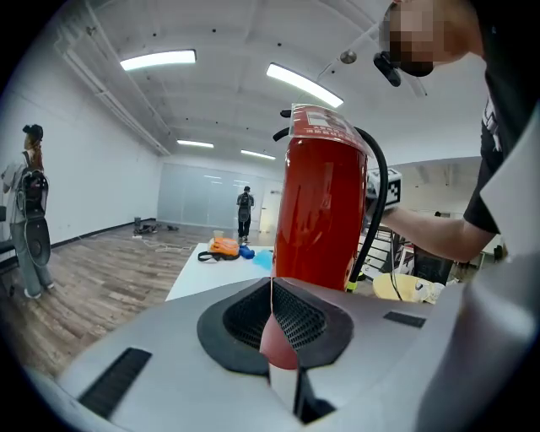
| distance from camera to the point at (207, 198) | 4.64m. |
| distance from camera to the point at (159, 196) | 3.98m. |
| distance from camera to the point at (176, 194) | 4.21m. |
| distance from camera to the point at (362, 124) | 2.26m. |
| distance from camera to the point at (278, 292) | 0.10m. |
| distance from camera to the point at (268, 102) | 2.62m. |
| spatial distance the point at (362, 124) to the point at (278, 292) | 3.79m. |
